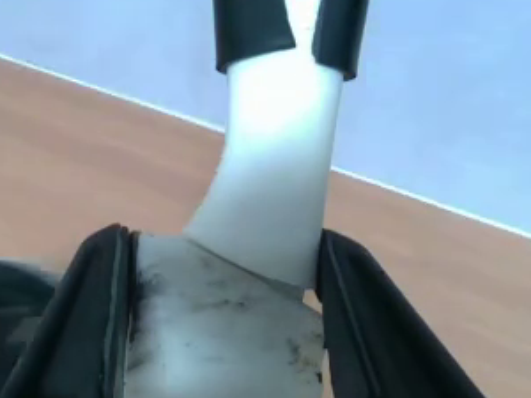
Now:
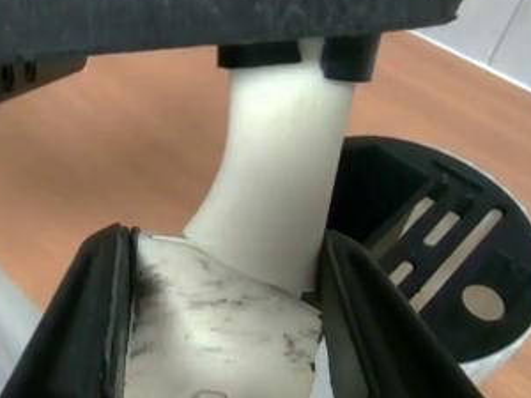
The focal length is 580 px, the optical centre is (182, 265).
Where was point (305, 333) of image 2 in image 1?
moved
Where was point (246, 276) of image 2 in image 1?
moved
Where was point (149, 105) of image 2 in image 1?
out of view
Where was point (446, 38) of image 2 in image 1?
[161, 106]
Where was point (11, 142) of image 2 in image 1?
out of view
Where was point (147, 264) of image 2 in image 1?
moved
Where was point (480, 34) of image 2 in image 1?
[186, 100]
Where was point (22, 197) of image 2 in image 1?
out of view
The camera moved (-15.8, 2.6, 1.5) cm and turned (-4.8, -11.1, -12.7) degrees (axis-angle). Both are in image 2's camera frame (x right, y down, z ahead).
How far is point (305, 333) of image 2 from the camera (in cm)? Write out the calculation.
Match in image 1: it moved, so can't triangulate
Depth ≈ 13.4 cm
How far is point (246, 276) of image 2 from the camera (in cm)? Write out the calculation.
Match in image 1: it moved, so can't triangulate
Depth ≈ 13.6 cm
